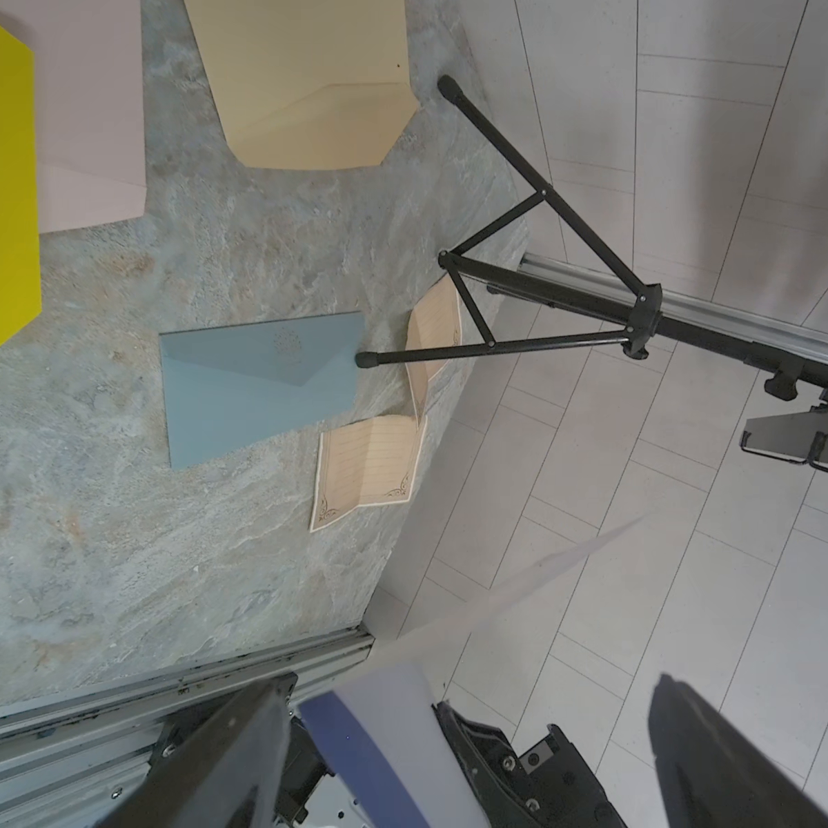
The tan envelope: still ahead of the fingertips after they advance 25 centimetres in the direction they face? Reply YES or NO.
YES.
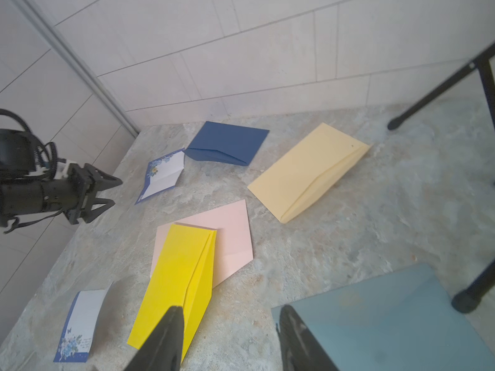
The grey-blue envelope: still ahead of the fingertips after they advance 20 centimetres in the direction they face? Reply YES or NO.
NO.
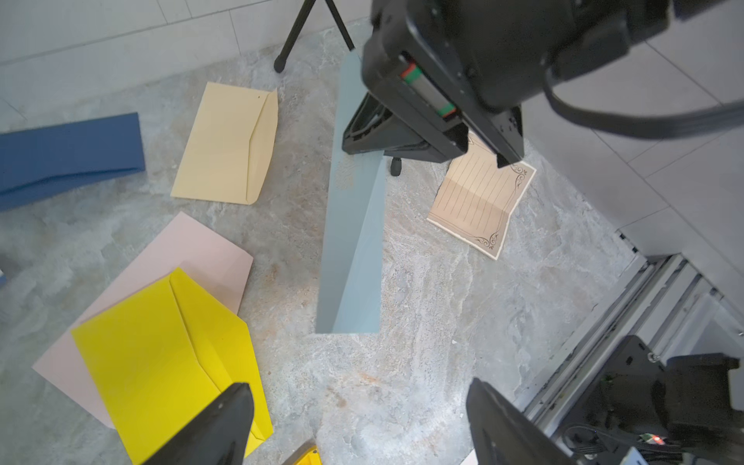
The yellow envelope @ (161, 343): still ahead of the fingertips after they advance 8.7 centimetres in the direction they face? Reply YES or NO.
YES.
